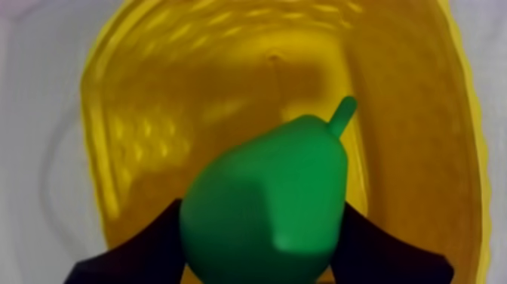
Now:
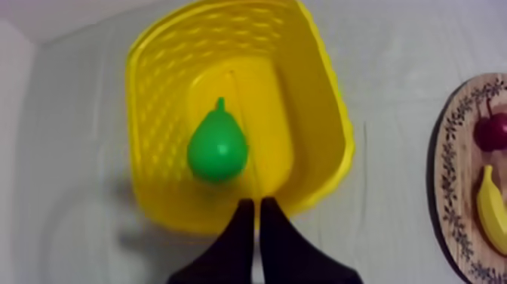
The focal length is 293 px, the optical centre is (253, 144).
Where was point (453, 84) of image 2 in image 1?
out of view
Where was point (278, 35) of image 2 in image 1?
[360, 8]
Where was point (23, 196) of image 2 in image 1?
[21, 211]
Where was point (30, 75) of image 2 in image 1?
[8, 58]
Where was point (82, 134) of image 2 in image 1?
[70, 141]
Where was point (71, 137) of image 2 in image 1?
[58, 145]
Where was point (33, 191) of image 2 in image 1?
[30, 207]
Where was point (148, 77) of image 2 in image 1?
[128, 97]
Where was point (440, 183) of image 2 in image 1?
out of view
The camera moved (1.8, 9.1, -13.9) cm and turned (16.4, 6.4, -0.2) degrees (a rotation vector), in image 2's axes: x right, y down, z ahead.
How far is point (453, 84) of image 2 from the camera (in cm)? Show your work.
In image 1: out of view, so can't triangulate
Depth by eye ≈ 33.9 cm
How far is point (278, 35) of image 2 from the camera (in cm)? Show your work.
In image 1: (360, 8)
Lens distortion: too large to triangulate
Depth by eye ≈ 32.3 cm
